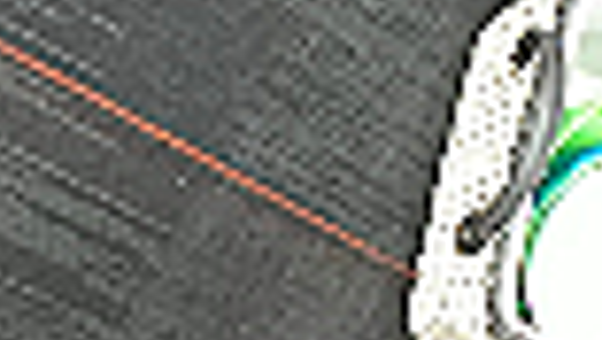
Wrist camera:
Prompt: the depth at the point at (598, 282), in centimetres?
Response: 45.3 cm, roughly.

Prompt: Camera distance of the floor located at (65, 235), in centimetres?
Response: Around 51.7 cm.

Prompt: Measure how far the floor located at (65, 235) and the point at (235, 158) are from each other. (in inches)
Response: 5.1 in

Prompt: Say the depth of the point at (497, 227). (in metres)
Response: 0.392 m, roughly.

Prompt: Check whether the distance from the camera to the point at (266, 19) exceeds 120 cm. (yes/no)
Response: no

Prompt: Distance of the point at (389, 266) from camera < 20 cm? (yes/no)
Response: no

